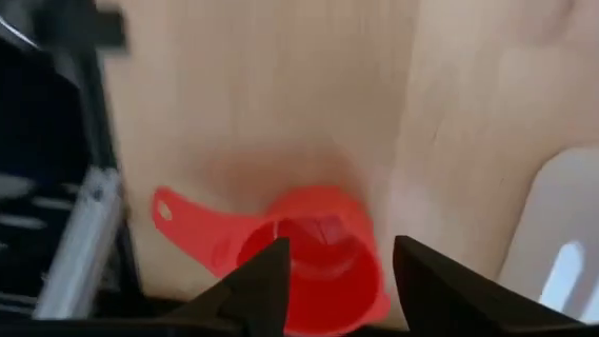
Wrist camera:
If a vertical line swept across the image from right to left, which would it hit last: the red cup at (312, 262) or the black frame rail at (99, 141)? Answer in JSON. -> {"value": "the black frame rail"}
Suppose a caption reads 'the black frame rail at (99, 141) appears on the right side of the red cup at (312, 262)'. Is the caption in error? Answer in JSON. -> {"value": "yes"}
